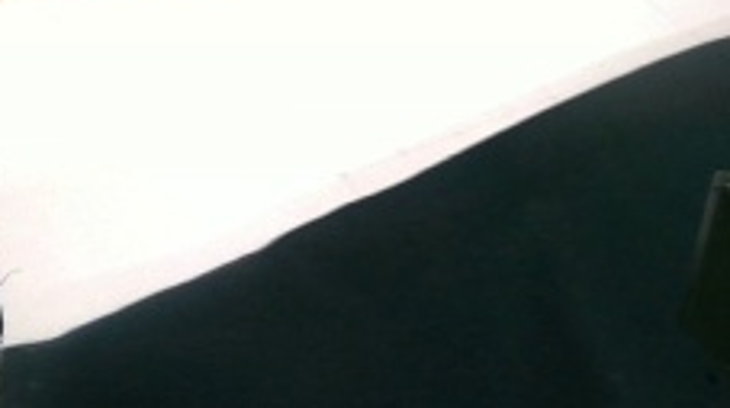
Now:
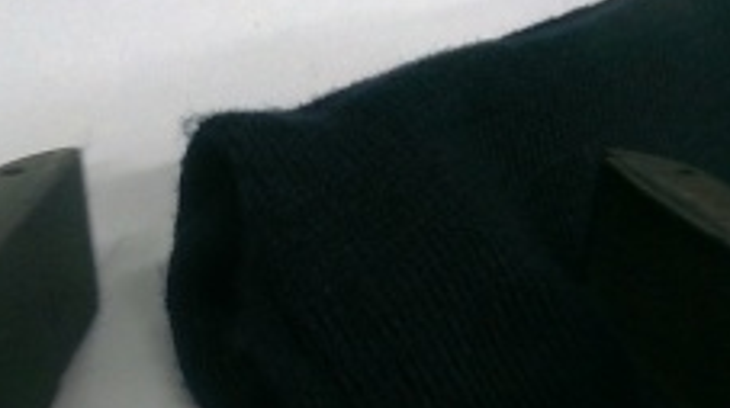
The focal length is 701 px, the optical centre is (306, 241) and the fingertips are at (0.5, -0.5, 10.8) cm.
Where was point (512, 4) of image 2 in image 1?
[211, 251]
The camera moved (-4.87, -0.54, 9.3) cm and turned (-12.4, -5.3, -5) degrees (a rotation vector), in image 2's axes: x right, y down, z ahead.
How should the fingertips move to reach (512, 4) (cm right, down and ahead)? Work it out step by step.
Match in image 1: (211, 251)
Lens distortion: small
Without the rotation = (211, 251) rotated by (12.4, 5.3, 5) degrees = (281, 92)
Parallax in x = 281 - 512 = -231 px
Pixels from centre = 281 - 306 = -25 px
Depth = (focal length × move right - pixels from centre × move ahead) / parallax = (701 × (-4.87) - (-25) × 9.3) / (-231) = (-3413.87 - (-232.5)) / (-231) = -3181.37 / (-231) = 13.8 cm
Right of the camera = (x - centre x) × depth / focal length = (512 - 306) × 13.8 / 701 = 4.1 cm
Down from the camera = (y - centre y) × depth / focal length = (4 - 241) × 13.8 / 701 = -4.7 cm
Offset = (right, down, depth) - fingertips = (4.1, -4.7, 13.8) - (0.5, -0.5, 10.8) = (3.6, -4.2, 3.0) cm
Between the fingers? no
